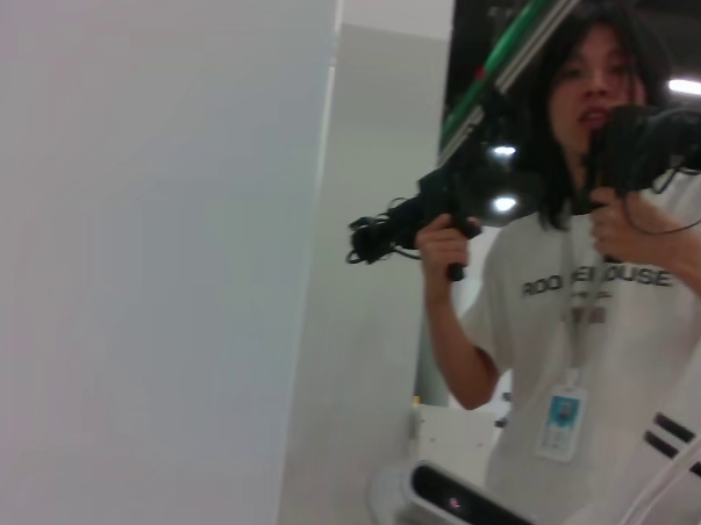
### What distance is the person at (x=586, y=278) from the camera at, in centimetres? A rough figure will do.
94 centimetres

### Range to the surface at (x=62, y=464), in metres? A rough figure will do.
0.69 metres

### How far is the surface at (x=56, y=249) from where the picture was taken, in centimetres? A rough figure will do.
73 centimetres

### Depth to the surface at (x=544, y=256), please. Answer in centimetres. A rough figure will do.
101 centimetres

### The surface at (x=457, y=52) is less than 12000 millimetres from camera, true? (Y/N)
Y

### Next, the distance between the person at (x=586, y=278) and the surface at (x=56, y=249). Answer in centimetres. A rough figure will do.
65 centimetres

